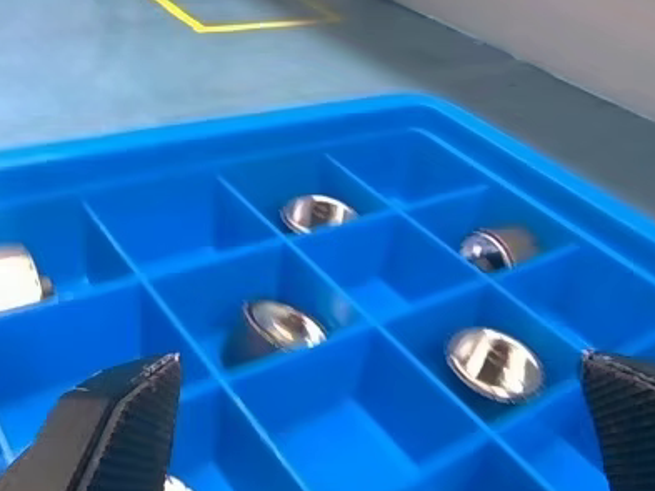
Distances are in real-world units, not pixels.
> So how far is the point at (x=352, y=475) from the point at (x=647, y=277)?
14.0 cm
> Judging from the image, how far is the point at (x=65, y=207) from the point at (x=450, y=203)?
16.3 cm
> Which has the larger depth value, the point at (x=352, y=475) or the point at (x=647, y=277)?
the point at (x=647, y=277)
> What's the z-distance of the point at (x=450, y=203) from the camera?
29.9 cm
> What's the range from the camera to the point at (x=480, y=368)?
22.6 cm
